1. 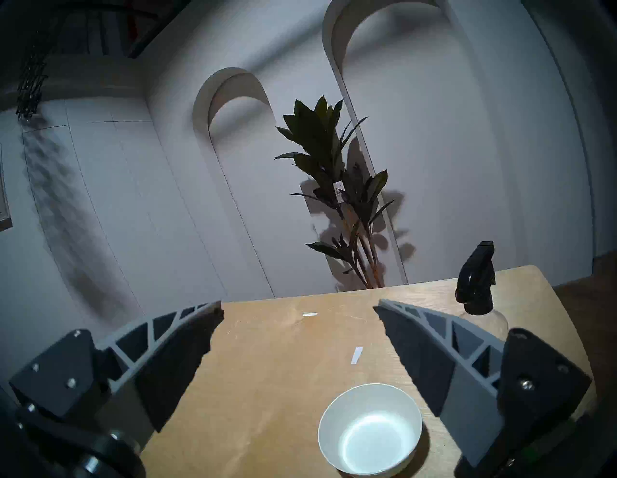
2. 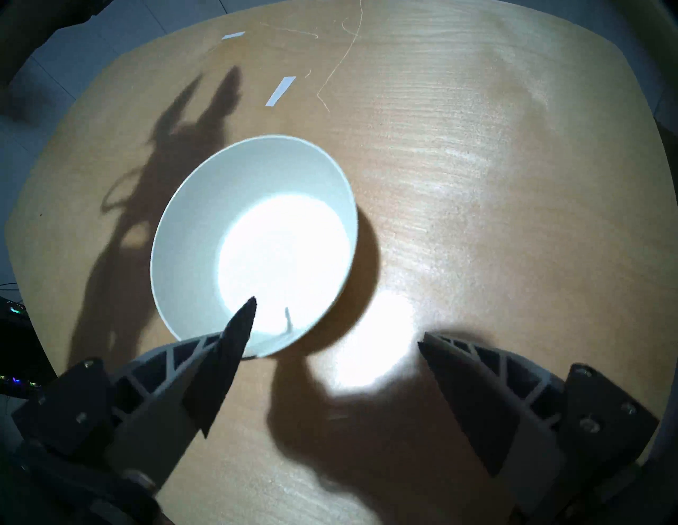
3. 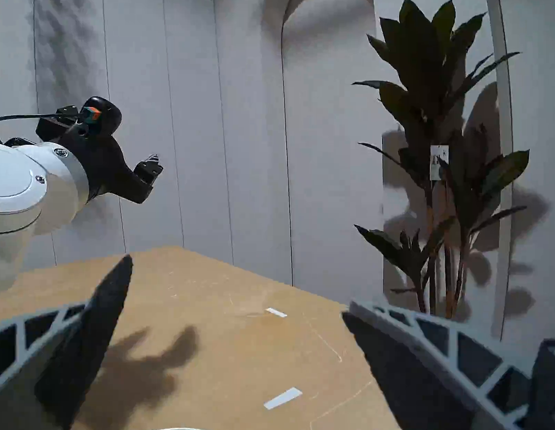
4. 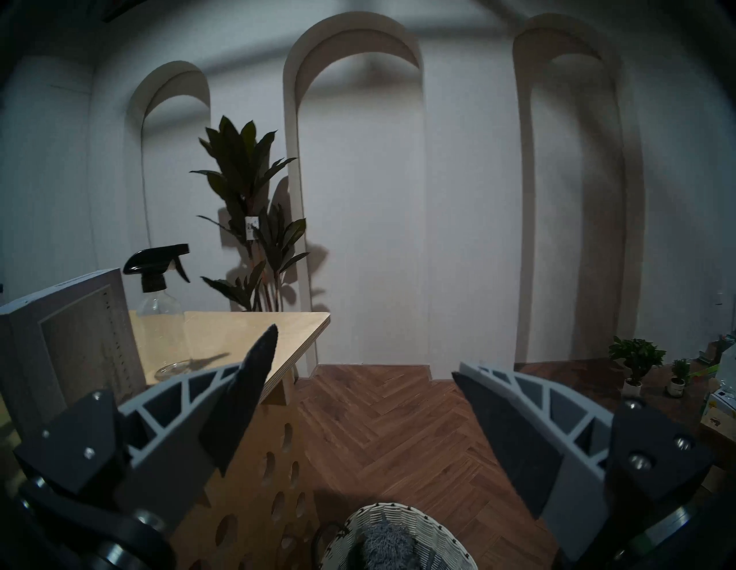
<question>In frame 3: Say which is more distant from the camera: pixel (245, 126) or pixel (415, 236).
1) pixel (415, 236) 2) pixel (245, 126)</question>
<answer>2</answer>
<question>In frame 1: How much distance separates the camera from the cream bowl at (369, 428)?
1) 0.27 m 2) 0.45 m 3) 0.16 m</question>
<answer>1</answer>
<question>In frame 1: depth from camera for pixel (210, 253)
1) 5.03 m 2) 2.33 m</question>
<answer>2</answer>
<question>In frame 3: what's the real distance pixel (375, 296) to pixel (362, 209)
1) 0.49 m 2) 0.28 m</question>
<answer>1</answer>
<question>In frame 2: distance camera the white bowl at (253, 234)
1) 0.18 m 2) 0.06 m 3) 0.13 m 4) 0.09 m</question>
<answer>1</answer>
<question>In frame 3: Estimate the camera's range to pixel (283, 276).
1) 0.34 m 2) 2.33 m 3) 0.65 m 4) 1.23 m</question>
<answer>2</answer>
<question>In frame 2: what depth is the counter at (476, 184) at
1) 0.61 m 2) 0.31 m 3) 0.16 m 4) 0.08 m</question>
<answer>3</answer>
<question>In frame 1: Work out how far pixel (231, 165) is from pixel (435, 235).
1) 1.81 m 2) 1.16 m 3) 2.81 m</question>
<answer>1</answer>
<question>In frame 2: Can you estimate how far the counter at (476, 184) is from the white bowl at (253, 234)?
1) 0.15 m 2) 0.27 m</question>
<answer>1</answer>
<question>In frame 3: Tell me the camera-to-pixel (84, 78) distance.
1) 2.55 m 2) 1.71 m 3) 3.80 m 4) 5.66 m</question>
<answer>2</answer>
